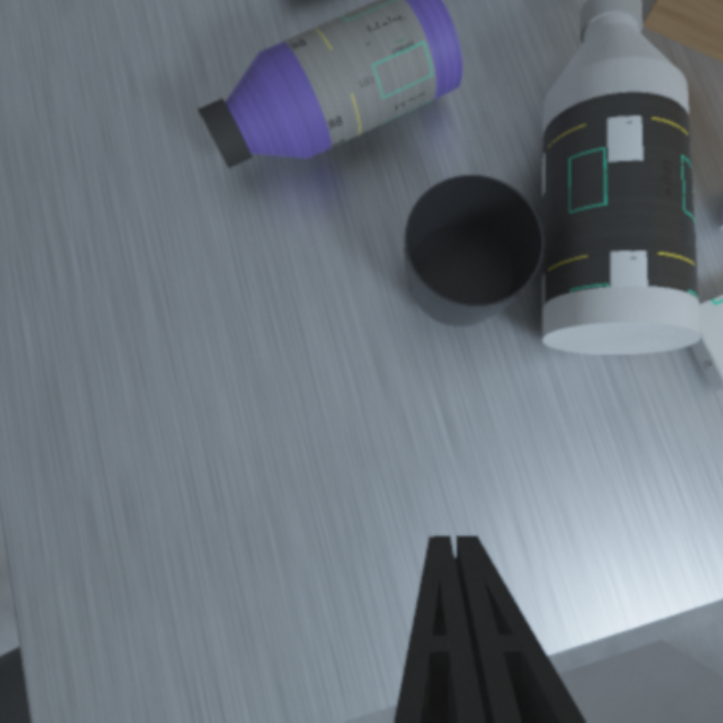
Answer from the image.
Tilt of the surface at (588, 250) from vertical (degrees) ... 49
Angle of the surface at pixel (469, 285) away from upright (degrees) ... 90
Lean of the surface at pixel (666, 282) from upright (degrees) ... 76
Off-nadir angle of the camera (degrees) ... 10
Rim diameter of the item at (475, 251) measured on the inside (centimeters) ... 6
